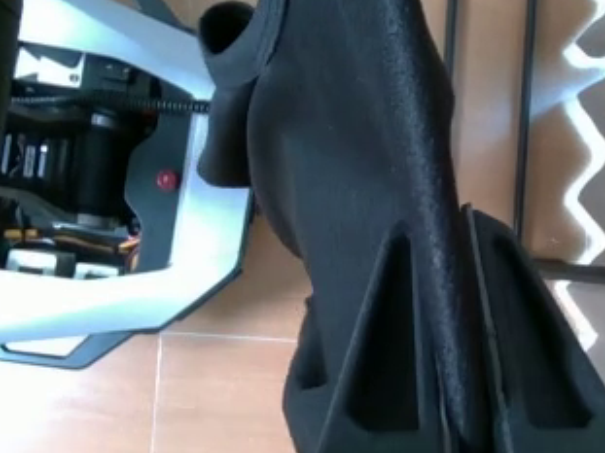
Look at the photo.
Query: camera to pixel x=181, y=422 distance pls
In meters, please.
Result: That's 1.236 meters.
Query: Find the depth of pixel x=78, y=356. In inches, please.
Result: I'd say 40.7 inches.
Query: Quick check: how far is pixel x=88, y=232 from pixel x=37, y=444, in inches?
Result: Straight line: 19.0 inches.
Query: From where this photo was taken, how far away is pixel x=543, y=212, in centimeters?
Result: Roughly 120.1 centimeters from the viewpoint.
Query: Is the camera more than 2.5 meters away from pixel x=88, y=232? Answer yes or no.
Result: No.
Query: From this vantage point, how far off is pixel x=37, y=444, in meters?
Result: 1.244 meters from the camera.
